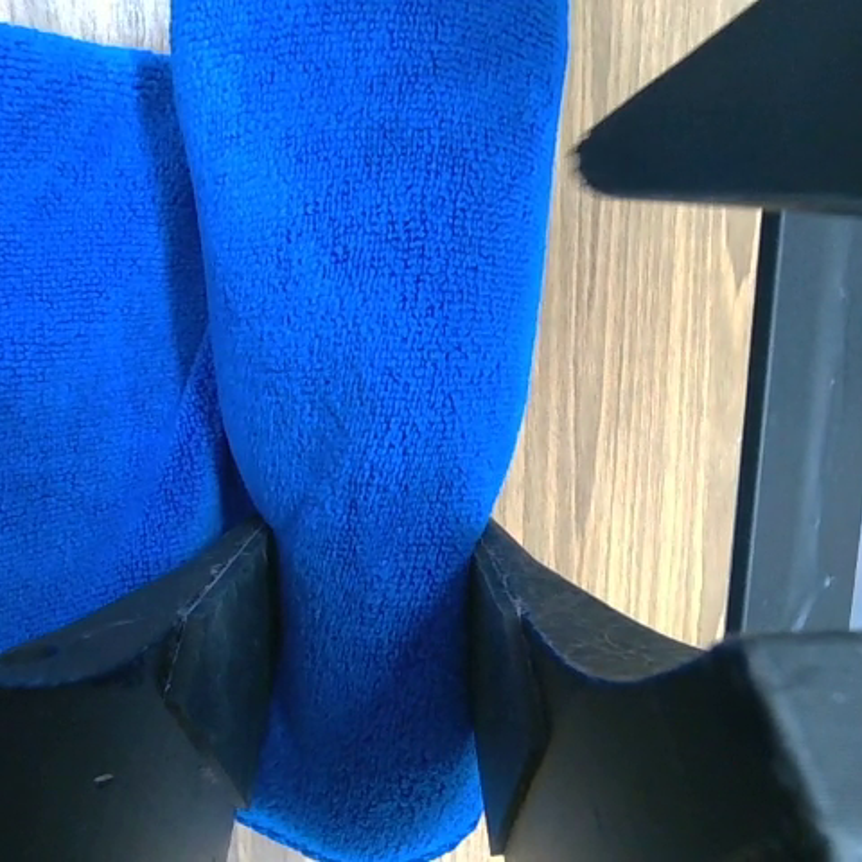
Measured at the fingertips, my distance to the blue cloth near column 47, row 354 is 6.9 centimetres.
